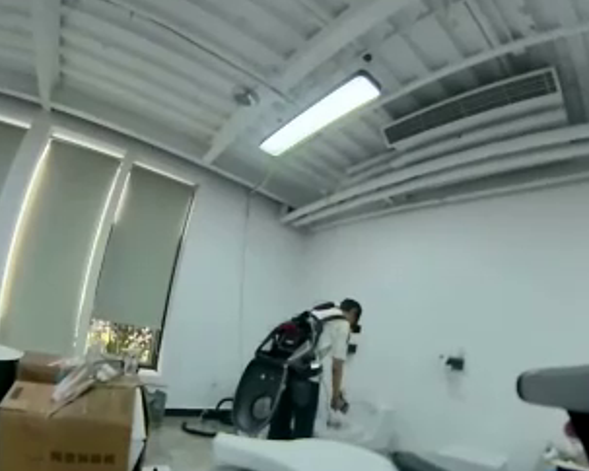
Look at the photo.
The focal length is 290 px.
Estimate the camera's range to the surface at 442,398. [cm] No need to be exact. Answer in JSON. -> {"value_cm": 185}
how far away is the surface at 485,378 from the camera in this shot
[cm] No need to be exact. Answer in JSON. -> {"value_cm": 167}
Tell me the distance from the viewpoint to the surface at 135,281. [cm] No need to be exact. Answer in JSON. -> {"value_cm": 278}
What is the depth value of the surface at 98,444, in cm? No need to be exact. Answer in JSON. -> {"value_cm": 115}
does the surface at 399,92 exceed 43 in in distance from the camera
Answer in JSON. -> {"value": true}
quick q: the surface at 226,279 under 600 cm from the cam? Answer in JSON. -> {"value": true}
